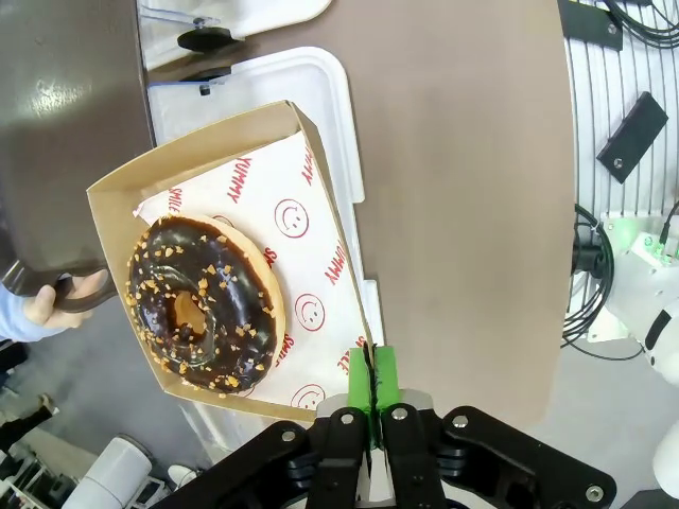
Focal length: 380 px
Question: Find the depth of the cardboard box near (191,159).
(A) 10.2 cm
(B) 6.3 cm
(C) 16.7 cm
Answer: (C) 16.7 cm

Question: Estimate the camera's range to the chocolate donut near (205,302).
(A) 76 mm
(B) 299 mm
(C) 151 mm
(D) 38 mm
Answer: (C) 151 mm

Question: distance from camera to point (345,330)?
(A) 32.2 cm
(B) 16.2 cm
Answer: (B) 16.2 cm

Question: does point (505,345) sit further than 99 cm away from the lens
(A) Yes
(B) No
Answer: (B) No

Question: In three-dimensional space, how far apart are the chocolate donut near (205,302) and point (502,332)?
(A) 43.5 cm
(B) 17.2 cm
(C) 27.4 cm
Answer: (A) 43.5 cm

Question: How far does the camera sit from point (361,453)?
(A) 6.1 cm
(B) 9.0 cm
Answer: (B) 9.0 cm

